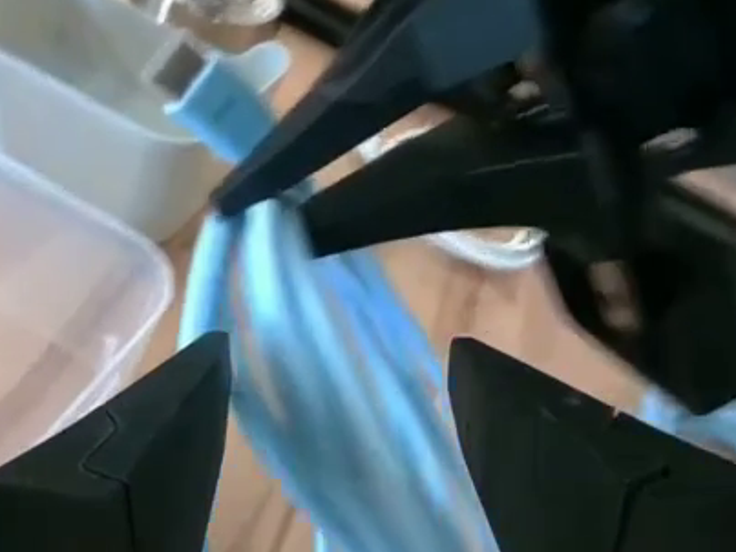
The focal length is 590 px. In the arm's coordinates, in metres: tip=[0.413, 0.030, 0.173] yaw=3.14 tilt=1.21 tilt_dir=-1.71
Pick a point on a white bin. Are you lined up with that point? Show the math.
White bin: at (59, 88)
Spot straight below the gripper: (319, 392)
Gap right in the picture ≈ -0.095 m
Gap up in the picture ≈ 0.180 m
Picture right, in the arm's axes = (cos(yaw), sin(yaw)) = (cos(3.14), sin(3.14)) = (-1.000, 0.002)
Picture up, in the arm's axes = (-sin(yaw), cos(yaw)) = (-0.002, -1.000)
Move = gap right × picture right + gap up × picture up = -0.095 × (-1.000, 0.002) + 0.180 × (-0.002, -1.000) = (0.095, -0.180) m
Goal = tip + move = (0.413, 0.030) + (0.095, -0.180) = (0.508, -0.150) m
Distance to move = √(0.095² + (-0.180)²) = 0.204 m
Lined up (within 0.02 m)? 0.204 ≥ 0.02, so no
